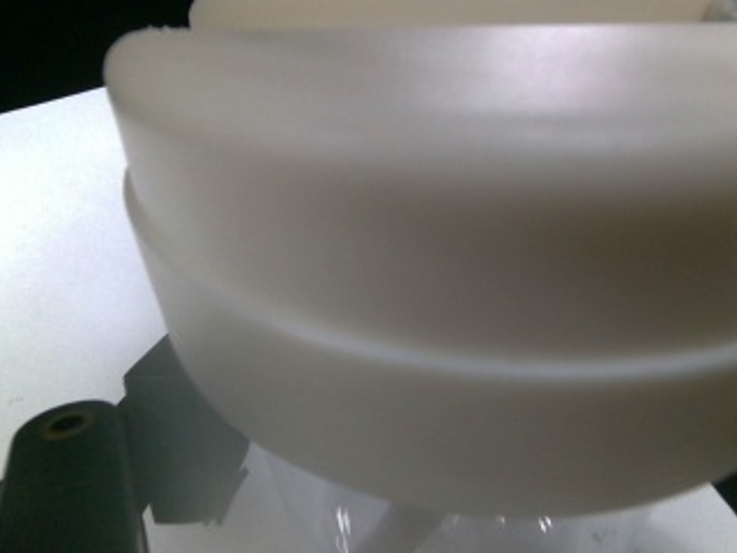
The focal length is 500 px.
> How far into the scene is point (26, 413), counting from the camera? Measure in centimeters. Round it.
16cm
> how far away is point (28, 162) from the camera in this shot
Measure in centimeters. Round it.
30cm
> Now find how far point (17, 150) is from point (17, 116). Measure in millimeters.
66mm
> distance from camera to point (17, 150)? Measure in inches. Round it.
12in
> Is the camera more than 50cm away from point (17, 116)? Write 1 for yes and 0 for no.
0
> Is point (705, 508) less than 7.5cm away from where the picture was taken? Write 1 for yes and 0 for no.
0
